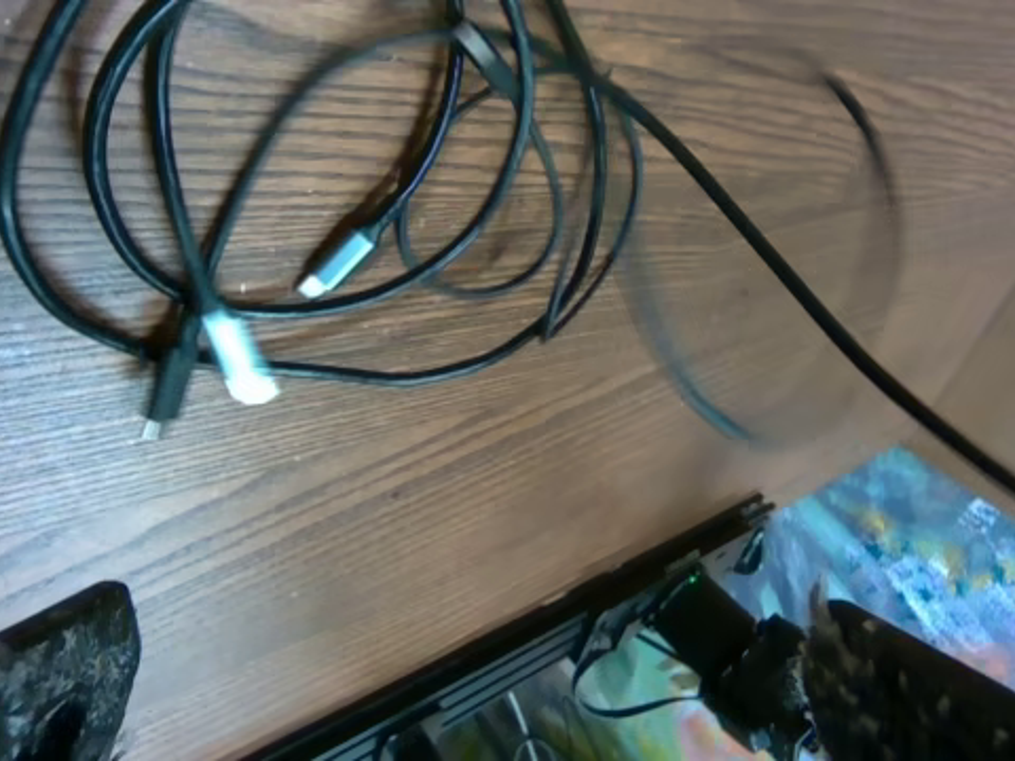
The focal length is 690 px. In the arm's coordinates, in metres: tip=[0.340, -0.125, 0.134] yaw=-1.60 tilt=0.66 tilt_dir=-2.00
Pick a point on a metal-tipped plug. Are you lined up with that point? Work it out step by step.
Metal-tipped plug: pixel (250, 381)
Going straight down, the gripper lands at: (166, 226)
Gap right in the picture ~ 0.011 m
Gap up in the picture ~ -0.059 m
Picture right, in the arm's axes = (cos(yaw), sin(yaw)) = (cos(-1.60), sin(-1.60)) = (-0.029, -1.000)
Picture up, in the arm's axes = (-sin(yaw), cos(yaw)) = (1.000, -0.029)
Move = gap right * picture right + gap up * picture up = 0.011 * (-0.029, -1.000) + (-0.059) * (1.000, -0.029) = (-0.059, -0.009) m
Target = tip + move = (0.340, -0.125) + (-0.059, -0.009) = (0.281, -0.134) m
Length of the move = sqrt((-0.059)**2 + (-0.009)**2) = 0.060 m
Lined up (within 0.02 m)? 0.060 >= 0.02, so no
